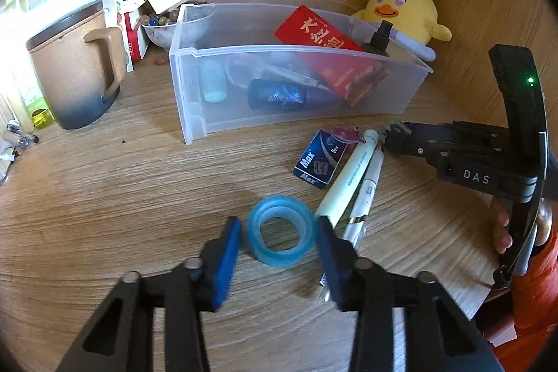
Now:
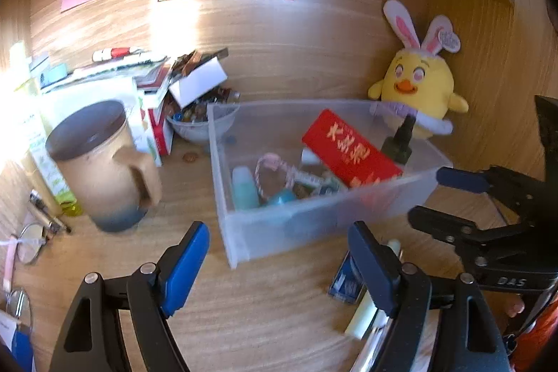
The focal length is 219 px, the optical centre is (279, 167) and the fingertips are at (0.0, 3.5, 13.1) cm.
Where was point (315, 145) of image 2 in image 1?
[288, 38]
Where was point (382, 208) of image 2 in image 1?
[356, 98]
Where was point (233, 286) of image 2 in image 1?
[186, 161]
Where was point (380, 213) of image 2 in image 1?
[354, 103]
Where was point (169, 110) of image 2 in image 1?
[145, 19]
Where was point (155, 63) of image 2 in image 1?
out of view
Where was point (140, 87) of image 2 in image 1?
out of view
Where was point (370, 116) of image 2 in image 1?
[348, 23]
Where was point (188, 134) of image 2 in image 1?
[161, 38]
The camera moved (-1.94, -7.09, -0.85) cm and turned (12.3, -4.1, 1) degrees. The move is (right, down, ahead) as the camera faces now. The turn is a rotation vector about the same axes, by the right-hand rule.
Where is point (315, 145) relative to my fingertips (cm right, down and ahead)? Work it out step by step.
Match in image 1: (288, 38)
Lens distortion: too large to triangulate
Estimated depth ≈ 26.6 cm
Right of the camera ≈ 4.5 cm
Down from the camera ≈ -2.8 cm
Offset = (right, down, depth) − fingertips = (4.5, -2.8, 26.6) − (0.0, 3.5, 13.1) = (4.5, -6.3, 13.5) cm
Would the fingertips close on that exact spot? no
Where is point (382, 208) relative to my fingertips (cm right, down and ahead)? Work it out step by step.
Match in image 1: (356, 98)
Lens distortion: too large to triangulate
Estimated depth ≈ 19.9 cm
Right of the camera ≈ 10.3 cm
Down from the camera ≈ 4.0 cm
Offset = (right, down, depth) − fingertips = (10.3, 4.0, 19.9) − (0.0, 3.5, 13.1) = (10.3, 0.5, 6.8) cm
Would the fingertips close on that exact spot? no
